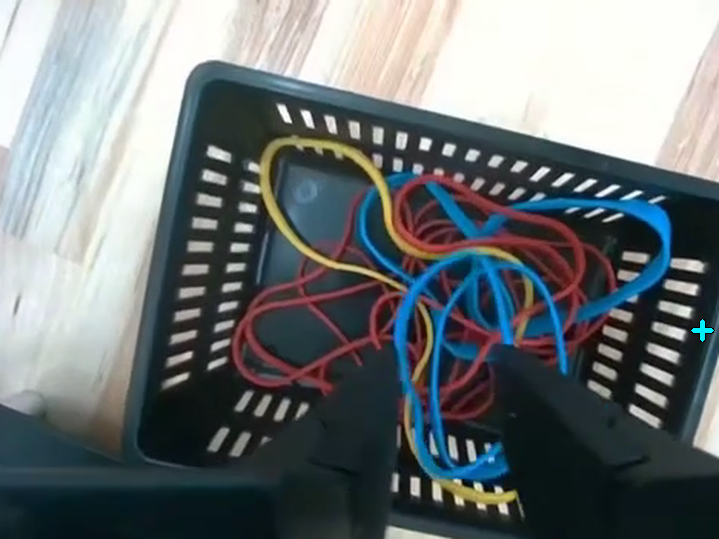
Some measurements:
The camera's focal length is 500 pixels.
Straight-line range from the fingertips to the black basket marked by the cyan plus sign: 3.1 in.
